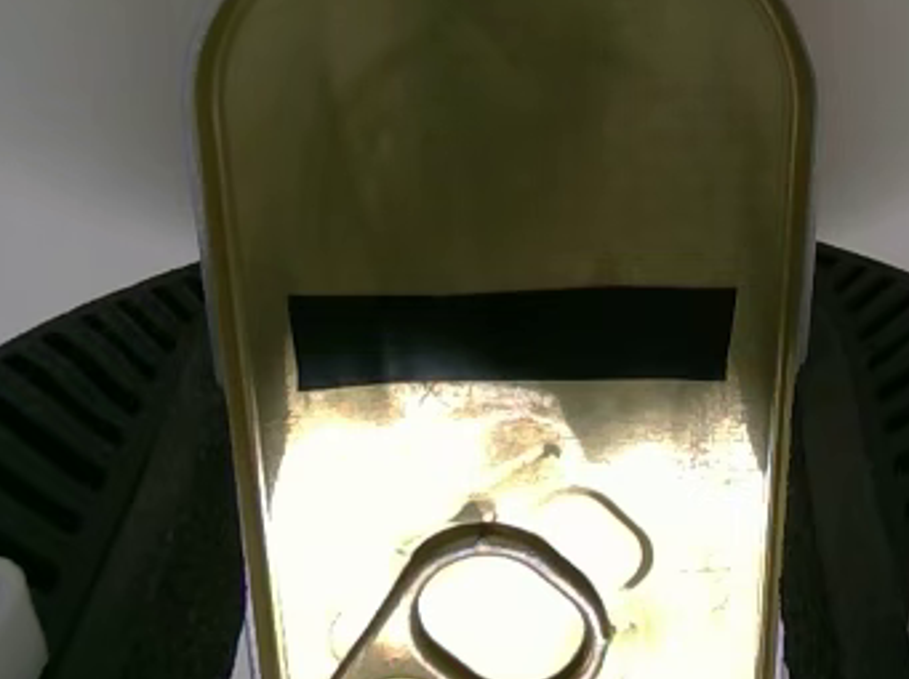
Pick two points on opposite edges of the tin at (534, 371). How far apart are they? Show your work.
Real size ~ 5.3 cm
Opposite edges: (217, 371), (798, 371)
Apparent size = 798 - 217 = 581 px
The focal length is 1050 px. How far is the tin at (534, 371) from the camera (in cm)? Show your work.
Distance from the camera = focal length * real size / apparent size = 1050 * 5.3 / 581 = 9.6 cm
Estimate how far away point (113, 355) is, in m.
0.095
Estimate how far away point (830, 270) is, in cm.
10.9
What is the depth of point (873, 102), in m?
0.142
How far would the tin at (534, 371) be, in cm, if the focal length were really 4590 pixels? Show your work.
Distance from the camera = focal length * real size / apparent size = 4590 * 5.3 / 581 = 41.9 cm
